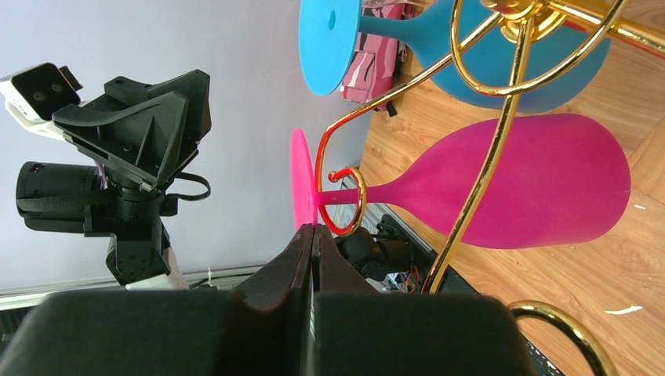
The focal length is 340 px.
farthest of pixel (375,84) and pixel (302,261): pixel (375,84)
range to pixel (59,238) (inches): 27
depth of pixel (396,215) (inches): 27
